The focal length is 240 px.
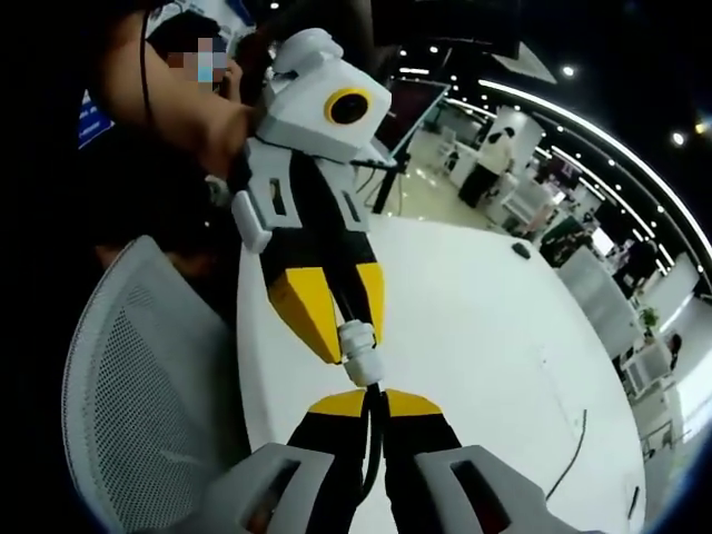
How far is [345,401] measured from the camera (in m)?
0.086

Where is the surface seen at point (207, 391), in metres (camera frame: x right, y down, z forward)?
(-0.192, 0.139, 0.212)

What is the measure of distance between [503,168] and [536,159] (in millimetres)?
2812

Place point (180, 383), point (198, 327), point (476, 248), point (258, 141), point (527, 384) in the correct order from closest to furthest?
1. point (258, 141)
2. point (180, 383)
3. point (198, 327)
4. point (527, 384)
5. point (476, 248)

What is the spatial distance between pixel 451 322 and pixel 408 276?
0.124 meters

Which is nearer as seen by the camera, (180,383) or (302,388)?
(180,383)

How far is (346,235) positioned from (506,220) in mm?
3391

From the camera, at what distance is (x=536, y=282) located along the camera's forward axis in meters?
0.683

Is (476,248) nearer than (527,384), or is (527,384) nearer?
(527,384)

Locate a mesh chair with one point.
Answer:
(134,368)

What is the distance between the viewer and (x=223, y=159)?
0.408ft

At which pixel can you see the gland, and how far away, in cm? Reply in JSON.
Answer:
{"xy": [361, 349], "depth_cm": 10.8}

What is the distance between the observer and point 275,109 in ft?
0.306

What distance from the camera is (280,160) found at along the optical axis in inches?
4.65

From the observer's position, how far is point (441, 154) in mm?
3782

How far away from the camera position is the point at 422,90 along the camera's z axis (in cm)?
42.7

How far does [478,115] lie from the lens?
4219mm

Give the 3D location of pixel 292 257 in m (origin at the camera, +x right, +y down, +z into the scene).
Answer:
(-0.034, -0.008, 0.104)

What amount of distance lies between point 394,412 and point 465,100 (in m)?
6.366

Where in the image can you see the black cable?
[373,431]
